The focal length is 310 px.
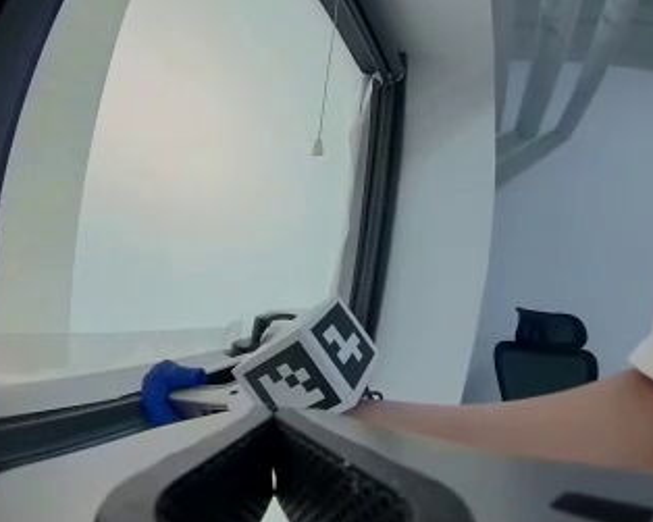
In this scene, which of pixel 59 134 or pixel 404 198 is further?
pixel 404 198

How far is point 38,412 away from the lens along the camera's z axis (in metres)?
0.173

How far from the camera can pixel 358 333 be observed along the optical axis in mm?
247

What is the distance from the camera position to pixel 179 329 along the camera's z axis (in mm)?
372

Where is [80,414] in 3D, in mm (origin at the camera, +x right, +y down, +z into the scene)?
(-201, 134, 200)

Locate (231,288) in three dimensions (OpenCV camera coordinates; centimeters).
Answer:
(-14.2, 4.2, 45.7)

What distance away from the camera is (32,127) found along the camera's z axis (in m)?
0.178

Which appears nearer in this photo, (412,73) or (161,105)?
(161,105)

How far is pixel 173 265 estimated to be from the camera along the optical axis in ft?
1.151

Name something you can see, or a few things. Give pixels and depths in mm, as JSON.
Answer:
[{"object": "cloth", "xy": [171, 387], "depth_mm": 275}]

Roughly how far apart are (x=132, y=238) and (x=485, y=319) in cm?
184.1

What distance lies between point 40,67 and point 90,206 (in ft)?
0.447

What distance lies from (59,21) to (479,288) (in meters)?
0.910

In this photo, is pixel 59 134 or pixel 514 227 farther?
pixel 514 227

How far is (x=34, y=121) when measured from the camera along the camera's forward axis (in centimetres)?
17.8

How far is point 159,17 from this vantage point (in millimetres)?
266

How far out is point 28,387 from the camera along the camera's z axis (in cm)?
19.2

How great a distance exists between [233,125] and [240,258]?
0.200 m
